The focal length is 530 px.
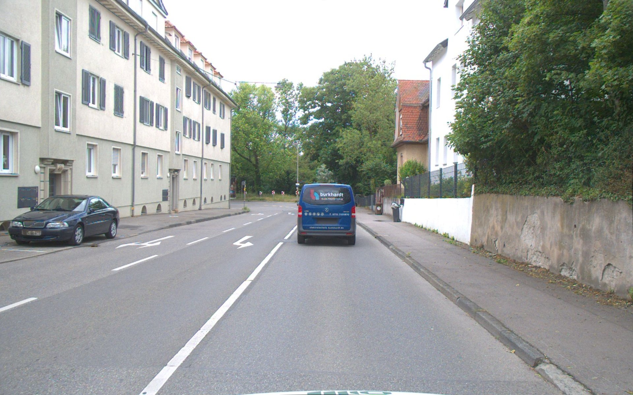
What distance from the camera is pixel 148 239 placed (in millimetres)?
19072

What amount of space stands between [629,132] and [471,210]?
8.35 m

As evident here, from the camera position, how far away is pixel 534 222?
1160 centimetres

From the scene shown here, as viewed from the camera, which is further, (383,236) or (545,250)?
(383,236)

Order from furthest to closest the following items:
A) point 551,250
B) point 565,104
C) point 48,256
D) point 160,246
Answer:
1. point 160,246
2. point 48,256
3. point 565,104
4. point 551,250

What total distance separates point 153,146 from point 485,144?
24.0 m

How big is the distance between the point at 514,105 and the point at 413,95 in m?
28.2

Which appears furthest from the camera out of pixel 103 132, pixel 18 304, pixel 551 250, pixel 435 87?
pixel 435 87

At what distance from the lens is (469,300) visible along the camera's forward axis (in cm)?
777

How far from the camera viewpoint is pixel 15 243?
15919 millimetres

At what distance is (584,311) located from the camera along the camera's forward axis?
7.04m

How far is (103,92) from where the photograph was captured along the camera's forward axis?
24567 millimetres

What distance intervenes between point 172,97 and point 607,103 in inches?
1212

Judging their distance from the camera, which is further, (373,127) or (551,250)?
(373,127)

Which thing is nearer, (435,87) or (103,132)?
(103,132)

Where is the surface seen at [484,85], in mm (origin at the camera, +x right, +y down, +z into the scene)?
(3884, -2498, 12739)

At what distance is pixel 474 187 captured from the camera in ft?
53.4

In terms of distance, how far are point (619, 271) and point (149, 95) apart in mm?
28049

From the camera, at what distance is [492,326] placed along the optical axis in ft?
21.0

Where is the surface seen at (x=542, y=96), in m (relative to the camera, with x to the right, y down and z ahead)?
(4.31, -1.83, 10.41)

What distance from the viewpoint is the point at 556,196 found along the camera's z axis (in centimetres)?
1057

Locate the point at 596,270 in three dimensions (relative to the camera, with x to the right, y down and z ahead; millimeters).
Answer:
(4574, 1210, 8852)

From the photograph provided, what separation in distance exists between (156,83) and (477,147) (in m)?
24.1
